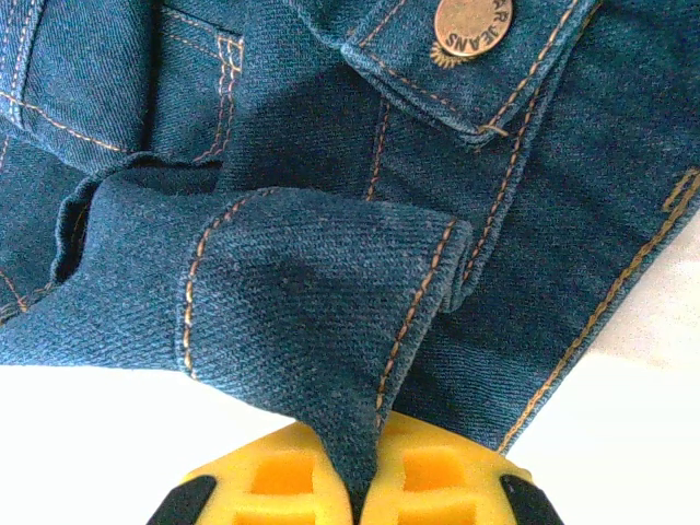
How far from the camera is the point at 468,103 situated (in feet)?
0.33

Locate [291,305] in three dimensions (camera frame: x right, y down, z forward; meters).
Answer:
(-0.010, 0.006, 0.072)

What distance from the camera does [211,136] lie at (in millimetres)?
136

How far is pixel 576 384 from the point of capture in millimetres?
108

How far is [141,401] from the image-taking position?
199 millimetres

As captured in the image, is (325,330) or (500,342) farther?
(500,342)

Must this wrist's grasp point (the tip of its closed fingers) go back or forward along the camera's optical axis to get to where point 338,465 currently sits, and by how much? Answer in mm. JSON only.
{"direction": "back", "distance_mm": 27}

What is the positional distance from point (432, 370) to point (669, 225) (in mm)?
62

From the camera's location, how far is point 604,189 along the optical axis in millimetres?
98

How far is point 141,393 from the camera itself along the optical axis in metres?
0.20

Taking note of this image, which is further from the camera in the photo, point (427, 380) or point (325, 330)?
point (427, 380)

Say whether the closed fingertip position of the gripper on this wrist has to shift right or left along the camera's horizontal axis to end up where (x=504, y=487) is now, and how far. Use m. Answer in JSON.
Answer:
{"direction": "right", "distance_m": 0.021}

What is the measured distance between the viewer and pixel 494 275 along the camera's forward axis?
10.6cm

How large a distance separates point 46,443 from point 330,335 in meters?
0.27

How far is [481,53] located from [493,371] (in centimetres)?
7.6

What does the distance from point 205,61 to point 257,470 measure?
0.12 metres

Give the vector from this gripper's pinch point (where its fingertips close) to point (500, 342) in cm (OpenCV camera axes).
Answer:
(3.6, -1.7, 1.3)

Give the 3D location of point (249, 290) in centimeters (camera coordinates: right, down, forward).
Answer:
(-1.7, 0.4, 7.1)

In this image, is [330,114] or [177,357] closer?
[177,357]

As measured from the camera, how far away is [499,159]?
0.10 m

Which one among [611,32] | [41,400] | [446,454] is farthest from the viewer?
[41,400]

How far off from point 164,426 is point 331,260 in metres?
0.16

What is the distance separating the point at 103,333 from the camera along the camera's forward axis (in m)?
0.07

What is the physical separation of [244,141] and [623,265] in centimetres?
9.9

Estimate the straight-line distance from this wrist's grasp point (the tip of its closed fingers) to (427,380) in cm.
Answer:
2.5

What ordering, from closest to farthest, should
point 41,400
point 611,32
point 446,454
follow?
point 446,454 → point 611,32 → point 41,400

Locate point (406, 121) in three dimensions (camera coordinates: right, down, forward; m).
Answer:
(0.014, -0.037, 0.110)
